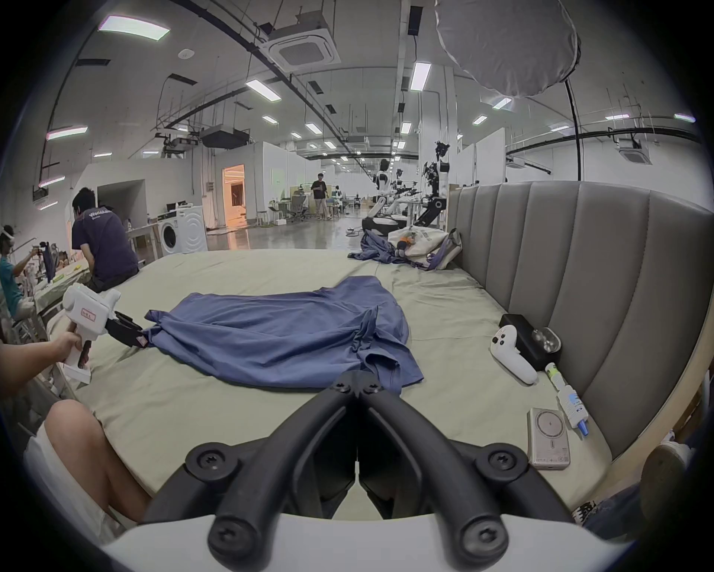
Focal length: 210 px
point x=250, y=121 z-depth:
528 cm
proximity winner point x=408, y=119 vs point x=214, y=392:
point x=214, y=392
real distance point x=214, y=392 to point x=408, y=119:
786 cm
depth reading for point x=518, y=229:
42 cm
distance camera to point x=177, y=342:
34 cm
